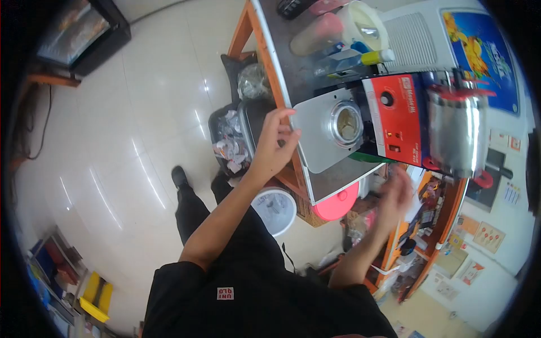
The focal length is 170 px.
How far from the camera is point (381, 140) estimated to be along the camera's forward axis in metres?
0.36

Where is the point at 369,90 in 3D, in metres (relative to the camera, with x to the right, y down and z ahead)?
(0.211, -0.181, 0.315)

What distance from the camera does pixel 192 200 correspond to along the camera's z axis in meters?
1.06

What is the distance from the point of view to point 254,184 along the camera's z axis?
0.33 m

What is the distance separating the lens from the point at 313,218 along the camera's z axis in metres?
0.98

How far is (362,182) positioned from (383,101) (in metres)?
1.47

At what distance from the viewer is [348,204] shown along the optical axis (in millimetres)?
986

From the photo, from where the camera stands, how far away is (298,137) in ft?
1.10

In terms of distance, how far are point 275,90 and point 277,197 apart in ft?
2.50

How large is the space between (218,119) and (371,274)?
7.715 feet

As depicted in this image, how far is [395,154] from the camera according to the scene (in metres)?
0.34

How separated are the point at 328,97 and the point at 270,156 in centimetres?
20.7

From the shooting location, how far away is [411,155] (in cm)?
29.2

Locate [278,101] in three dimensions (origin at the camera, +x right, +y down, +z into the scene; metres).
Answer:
(0.011, -0.223, 0.527)

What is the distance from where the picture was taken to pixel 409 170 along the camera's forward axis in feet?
2.86

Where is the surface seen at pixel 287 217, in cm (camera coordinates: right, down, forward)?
(8.7, 33.3, 121.7)

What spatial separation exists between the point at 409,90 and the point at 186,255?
540 mm
